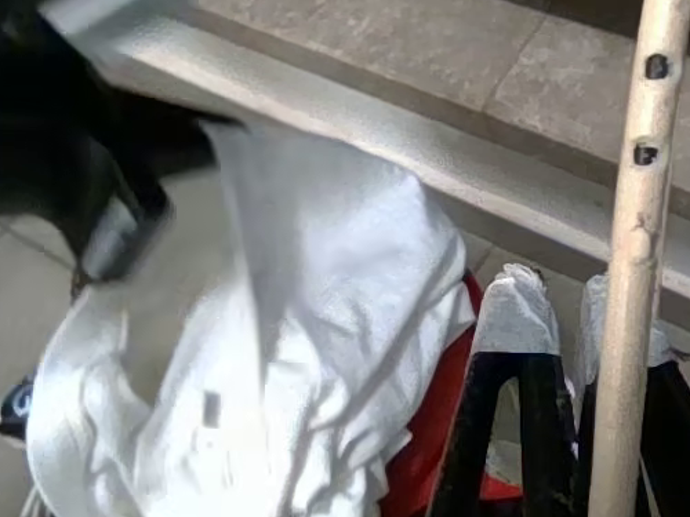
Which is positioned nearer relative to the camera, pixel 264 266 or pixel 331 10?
pixel 264 266

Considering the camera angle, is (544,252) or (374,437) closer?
(374,437)

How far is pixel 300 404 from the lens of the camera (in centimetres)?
38.8

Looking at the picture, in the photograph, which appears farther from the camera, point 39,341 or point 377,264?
point 39,341

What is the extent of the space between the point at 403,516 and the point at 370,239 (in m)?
0.146

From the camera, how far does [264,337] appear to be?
0.401m

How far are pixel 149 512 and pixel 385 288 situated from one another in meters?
0.146

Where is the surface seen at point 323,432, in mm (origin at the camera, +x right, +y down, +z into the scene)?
(-8, 76, 394)

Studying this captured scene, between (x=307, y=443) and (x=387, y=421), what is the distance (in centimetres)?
4.1

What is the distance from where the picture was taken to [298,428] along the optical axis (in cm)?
38.6

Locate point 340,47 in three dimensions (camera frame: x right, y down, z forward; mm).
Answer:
(0, -160, 710)

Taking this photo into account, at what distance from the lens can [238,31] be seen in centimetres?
78.6

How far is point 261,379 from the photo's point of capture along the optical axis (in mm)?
396

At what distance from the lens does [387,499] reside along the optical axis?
0.449 m

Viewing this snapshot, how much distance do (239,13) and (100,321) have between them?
16.09 inches

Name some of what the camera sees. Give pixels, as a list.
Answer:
- red cloth (429, 428)

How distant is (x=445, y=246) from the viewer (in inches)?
17.32

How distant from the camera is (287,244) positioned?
0.422 metres
